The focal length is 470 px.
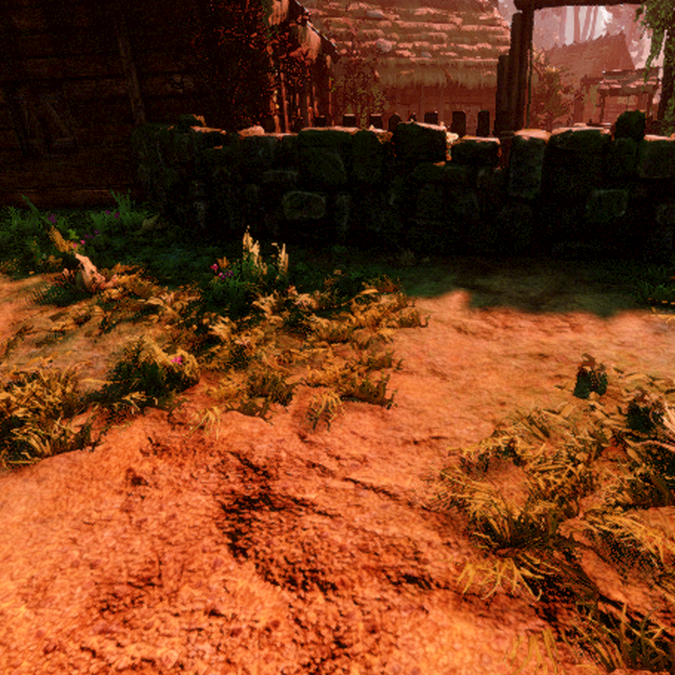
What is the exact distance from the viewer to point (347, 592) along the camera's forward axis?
1.43 metres

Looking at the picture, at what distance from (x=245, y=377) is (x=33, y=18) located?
9.25m

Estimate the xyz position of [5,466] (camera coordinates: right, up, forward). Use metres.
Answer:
(-1.39, -0.54, 2.11)

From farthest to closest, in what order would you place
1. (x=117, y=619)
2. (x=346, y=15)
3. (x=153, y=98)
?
(x=346, y=15) > (x=153, y=98) > (x=117, y=619)

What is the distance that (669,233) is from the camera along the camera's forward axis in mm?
3605

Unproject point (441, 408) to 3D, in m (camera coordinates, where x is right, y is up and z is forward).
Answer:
(0.50, -0.34, 2.23)

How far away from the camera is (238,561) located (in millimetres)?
1575

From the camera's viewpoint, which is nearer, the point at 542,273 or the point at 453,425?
the point at 453,425

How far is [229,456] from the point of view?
2.09 meters

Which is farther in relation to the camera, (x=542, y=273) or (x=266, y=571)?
(x=542, y=273)

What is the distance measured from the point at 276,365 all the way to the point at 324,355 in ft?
0.96

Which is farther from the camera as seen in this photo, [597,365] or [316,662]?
[597,365]

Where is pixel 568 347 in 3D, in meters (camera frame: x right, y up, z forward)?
(1.28, -0.06, 2.54)

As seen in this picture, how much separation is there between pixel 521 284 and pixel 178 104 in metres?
7.60

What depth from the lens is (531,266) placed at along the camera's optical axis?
12.7 ft

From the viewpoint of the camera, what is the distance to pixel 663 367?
7.40 ft

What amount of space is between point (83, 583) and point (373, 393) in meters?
1.35

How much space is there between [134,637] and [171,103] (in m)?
9.11

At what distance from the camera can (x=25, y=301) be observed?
13.3ft

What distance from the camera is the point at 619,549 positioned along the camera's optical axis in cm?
145

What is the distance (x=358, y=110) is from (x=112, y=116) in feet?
52.2

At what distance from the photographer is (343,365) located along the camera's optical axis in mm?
2703

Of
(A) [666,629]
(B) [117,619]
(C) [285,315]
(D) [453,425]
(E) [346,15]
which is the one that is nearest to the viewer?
(A) [666,629]
